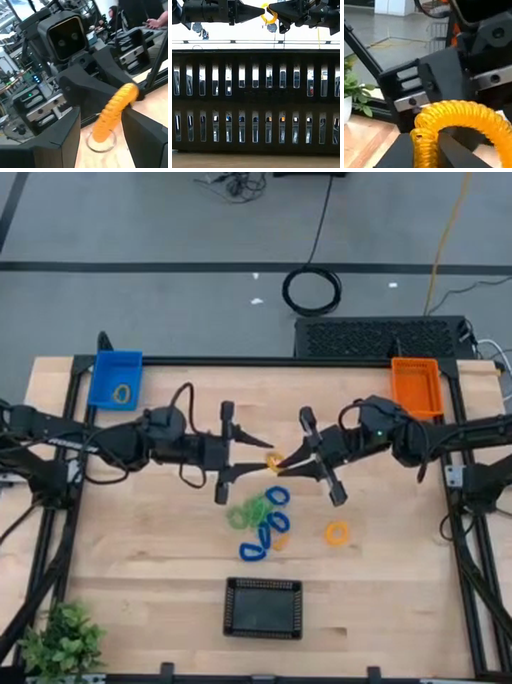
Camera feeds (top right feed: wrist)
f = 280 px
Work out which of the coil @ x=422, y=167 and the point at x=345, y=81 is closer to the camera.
The coil @ x=422, y=167.
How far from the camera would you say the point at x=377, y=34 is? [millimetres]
About 4234 mm.
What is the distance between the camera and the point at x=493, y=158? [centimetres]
About 55.1 cm.
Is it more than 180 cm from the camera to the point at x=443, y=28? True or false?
True.
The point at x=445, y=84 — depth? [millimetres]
About 167 mm.
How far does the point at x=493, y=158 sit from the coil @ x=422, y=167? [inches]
About 19.2 in.
